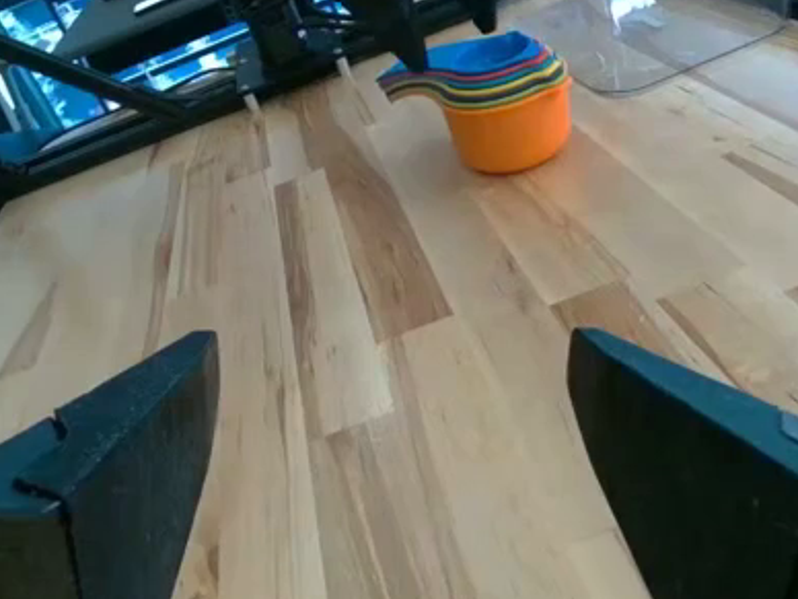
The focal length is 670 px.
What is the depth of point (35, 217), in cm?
68.8
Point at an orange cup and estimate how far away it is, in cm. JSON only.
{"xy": [511, 136], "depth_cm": 42.1}
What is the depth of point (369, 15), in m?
0.402
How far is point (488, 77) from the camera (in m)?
0.409
